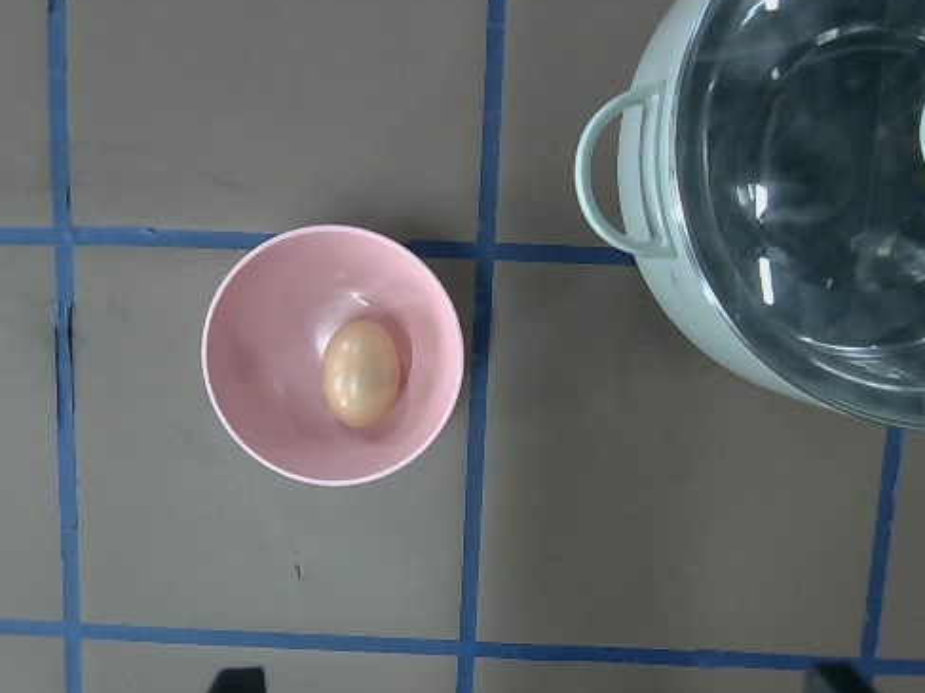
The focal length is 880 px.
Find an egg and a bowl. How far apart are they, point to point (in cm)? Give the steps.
Egg: pixel (361, 367), depth ≈ 47.2 cm
Bowl: pixel (318, 278), depth ≈ 47.7 cm
Gap in the image plane ≈ 5.4 cm
Depth gap = 47.7 - 47.2 = 0.5 cm
Distance = √(gap in the image plane² + depth gap²) = √(5.4² + 0.5²) = 5.4 cm
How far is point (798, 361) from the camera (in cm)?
37.8
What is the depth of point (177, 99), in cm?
48.3
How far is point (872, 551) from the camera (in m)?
0.51
